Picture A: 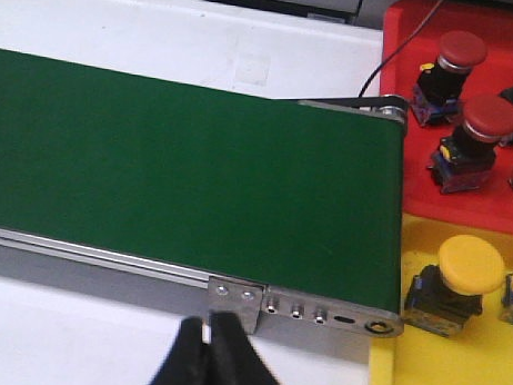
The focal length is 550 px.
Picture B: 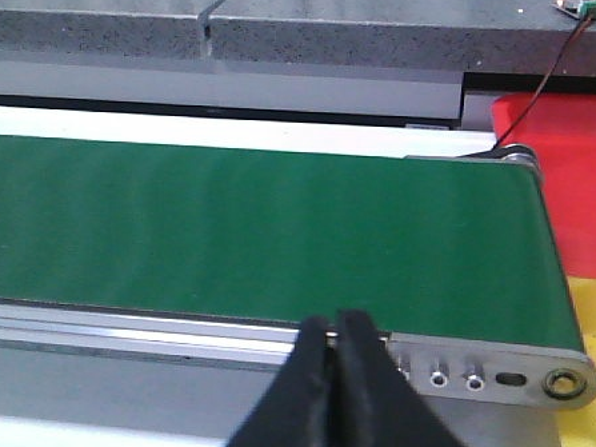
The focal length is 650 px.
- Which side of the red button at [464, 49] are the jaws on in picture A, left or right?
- left
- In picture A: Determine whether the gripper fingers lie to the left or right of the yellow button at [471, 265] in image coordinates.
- left
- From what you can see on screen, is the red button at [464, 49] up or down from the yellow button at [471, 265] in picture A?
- up
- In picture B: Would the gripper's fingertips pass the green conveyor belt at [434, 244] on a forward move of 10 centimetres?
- no
